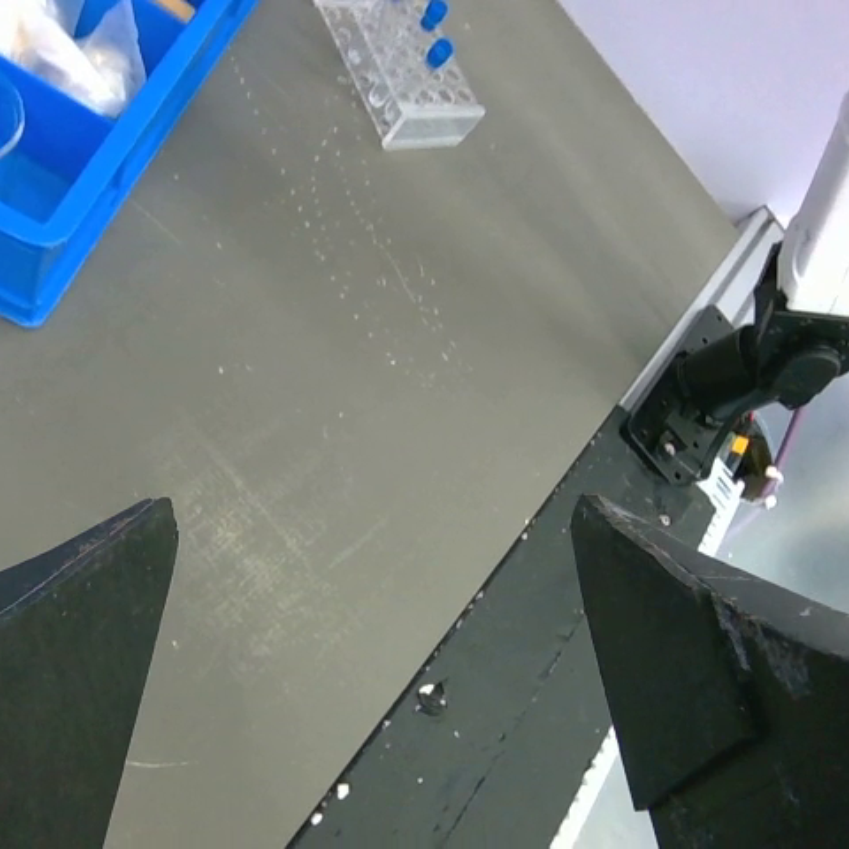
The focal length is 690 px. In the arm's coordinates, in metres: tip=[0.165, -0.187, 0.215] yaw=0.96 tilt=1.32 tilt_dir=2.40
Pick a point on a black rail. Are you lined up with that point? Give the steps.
Black rail: pixel (535, 710)
Where the gripper would land if it went straight down: (170, 626)
Offset right in the image ≈ 0.210 m
Offset up in the image ≈ -0.032 m
Image right, in the arm's axes = (cos(yaw), sin(yaw)) = (cos(0.96), sin(0.96)) = (0.574, 0.819)
Image up, in the arm's axes = (-sin(yaw), cos(yaw)) = (-0.819, 0.574)
Move = offset right × image right + offset up × image up = 0.210 × (0.574, 0.819) + (-0.032) × (-0.819, 0.574) = (0.147, 0.154) m
Target = tip + move = (0.165, -0.187) + (0.147, 0.154) = (0.312, -0.033) m
Length of the move = √(0.147² + 0.154²) = 0.213 m
Lined up (within 0.02 m)? 0.213 ≥ 0.02, so no
